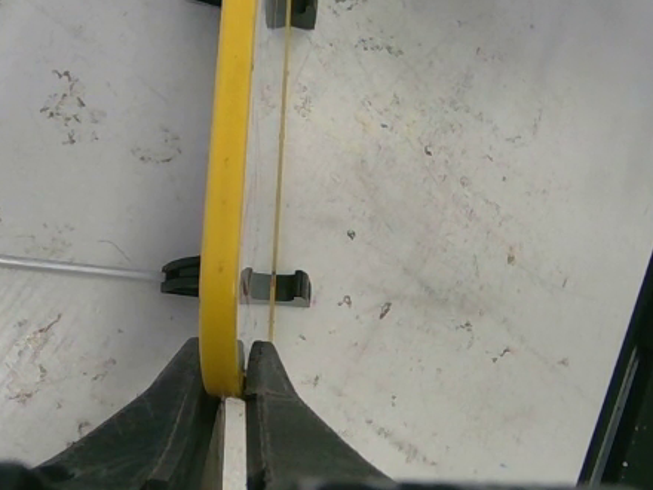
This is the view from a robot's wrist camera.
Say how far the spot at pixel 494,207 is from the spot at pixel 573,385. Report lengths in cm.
about 11.7 centimeters
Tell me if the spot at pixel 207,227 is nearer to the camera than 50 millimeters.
nope
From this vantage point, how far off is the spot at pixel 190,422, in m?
about 0.093 meters
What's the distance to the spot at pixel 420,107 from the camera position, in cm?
about 39.6 centimeters
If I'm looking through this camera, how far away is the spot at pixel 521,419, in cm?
about 37.6 centimeters
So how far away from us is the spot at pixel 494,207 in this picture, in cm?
about 40.4 centimeters
